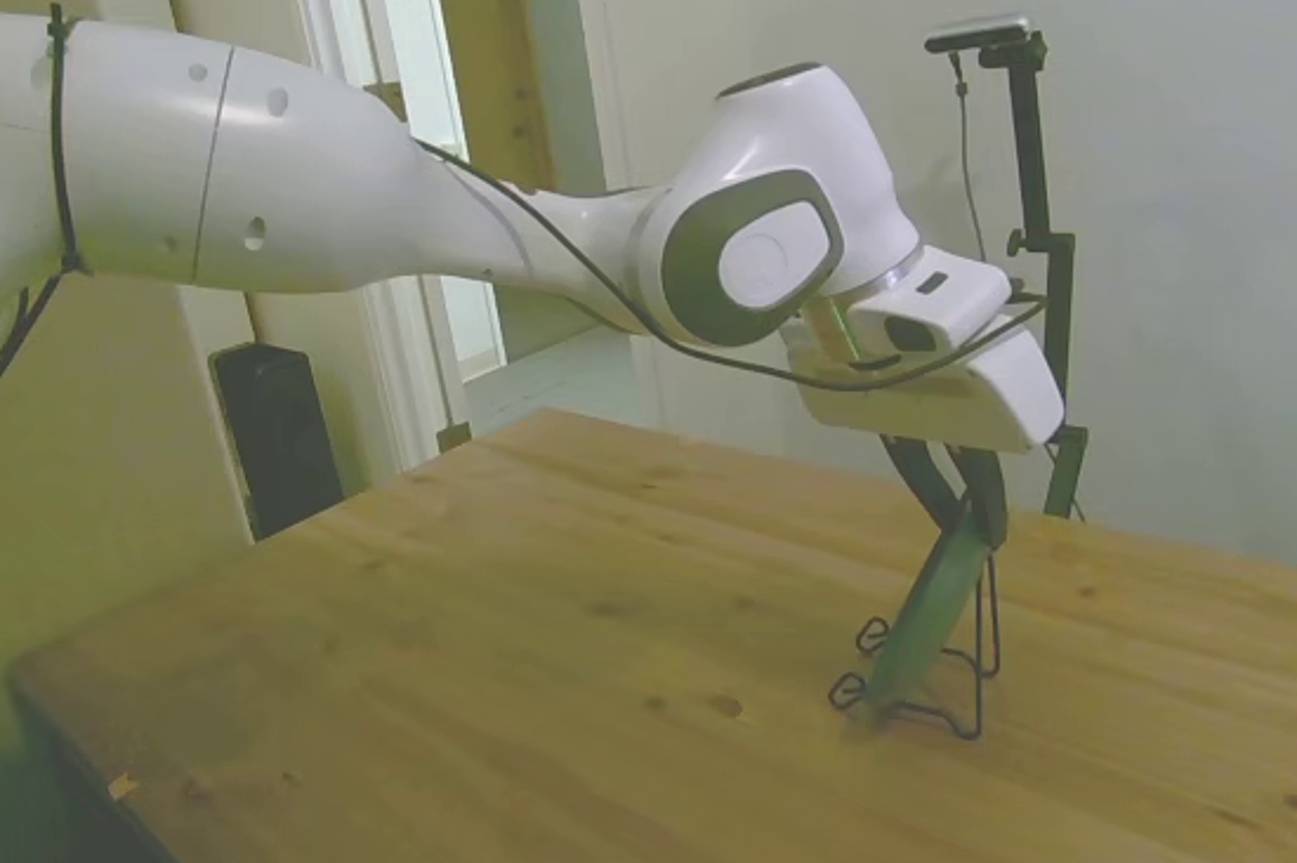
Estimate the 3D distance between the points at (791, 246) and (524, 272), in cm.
16.8
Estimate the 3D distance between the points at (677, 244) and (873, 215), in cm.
12.6
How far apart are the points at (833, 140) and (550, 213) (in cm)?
17.6
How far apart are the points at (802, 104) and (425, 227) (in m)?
0.216
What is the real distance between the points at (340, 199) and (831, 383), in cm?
36.5
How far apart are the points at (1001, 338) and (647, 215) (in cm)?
21.0
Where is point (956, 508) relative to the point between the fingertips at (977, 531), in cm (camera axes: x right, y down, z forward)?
-1.0, -1.3, 1.5
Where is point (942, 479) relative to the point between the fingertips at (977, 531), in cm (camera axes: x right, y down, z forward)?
-2.2, -3.5, 0.7
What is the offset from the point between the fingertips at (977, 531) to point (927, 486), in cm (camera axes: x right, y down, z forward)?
-3.4, -3.1, 0.0
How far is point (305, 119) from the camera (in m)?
0.388
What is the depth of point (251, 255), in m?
0.390
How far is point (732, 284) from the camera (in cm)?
48.3
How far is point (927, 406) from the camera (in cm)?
57.4
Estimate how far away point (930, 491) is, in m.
0.642
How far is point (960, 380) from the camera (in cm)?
54.1
